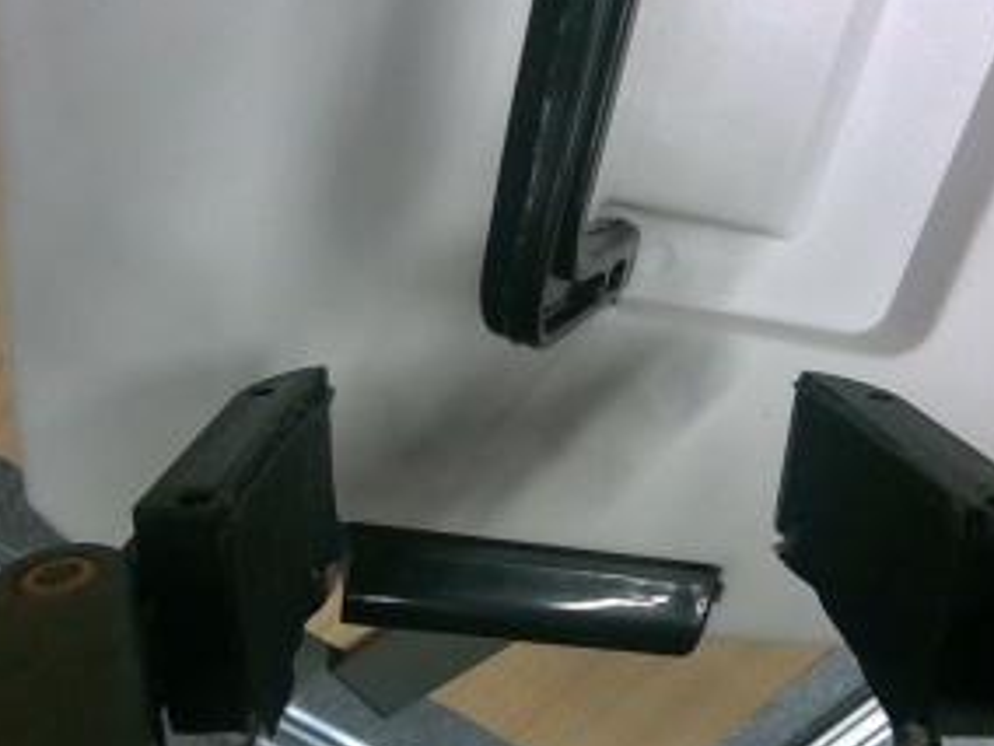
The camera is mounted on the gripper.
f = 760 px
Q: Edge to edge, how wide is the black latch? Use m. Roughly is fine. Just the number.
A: 0.02
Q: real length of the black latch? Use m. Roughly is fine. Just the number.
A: 0.07
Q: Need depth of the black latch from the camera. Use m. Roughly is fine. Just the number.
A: 0.13
